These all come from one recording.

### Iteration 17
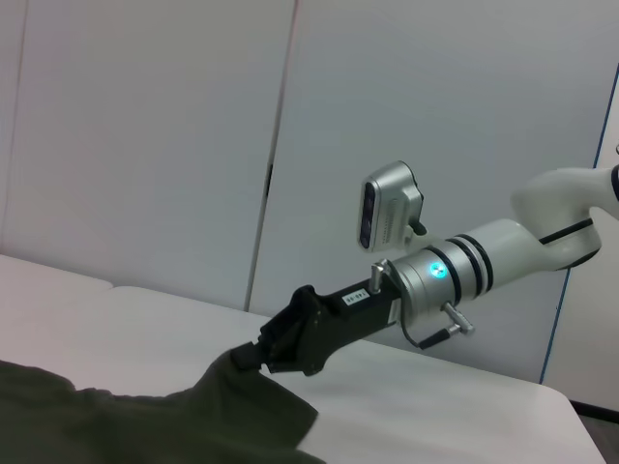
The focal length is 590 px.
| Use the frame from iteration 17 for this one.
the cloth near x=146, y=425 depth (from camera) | 42.6 centimetres |
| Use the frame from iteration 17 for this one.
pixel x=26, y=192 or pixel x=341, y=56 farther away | pixel x=26, y=192 |

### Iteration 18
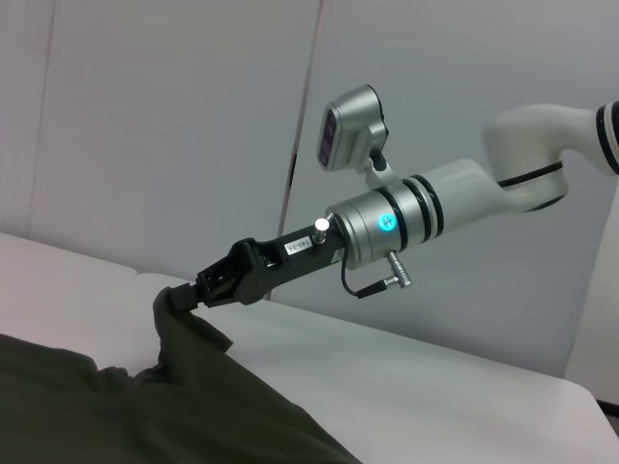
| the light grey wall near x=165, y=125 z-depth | 82.5 centimetres |
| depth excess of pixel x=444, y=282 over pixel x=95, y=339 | 18.9 centimetres |
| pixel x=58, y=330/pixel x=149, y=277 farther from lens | pixel x=149, y=277 |

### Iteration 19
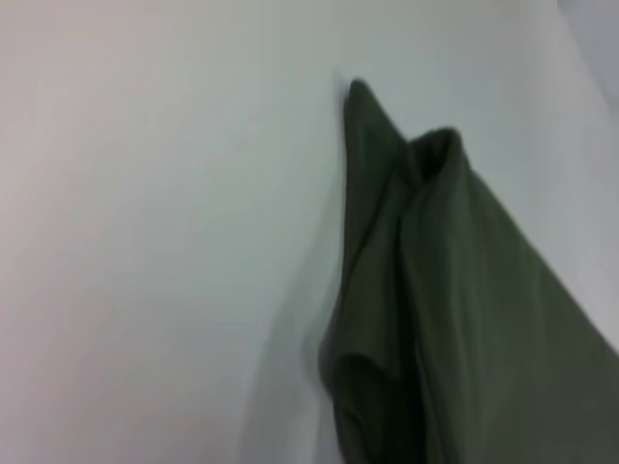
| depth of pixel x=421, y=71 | 38.7 centimetres |
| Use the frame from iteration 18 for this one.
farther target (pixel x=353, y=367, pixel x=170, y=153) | pixel x=170, y=153 |
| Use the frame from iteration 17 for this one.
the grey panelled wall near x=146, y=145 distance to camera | 82.1 centimetres |
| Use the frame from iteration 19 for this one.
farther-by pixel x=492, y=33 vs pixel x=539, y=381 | 18.9 centimetres |
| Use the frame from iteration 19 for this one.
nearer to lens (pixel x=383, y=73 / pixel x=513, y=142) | pixel x=383, y=73 |
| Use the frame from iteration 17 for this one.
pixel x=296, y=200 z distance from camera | 78.6 centimetres |
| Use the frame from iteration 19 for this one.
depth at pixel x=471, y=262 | 33.6 centimetres |
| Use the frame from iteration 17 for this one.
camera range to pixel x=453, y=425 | 55.4 centimetres |
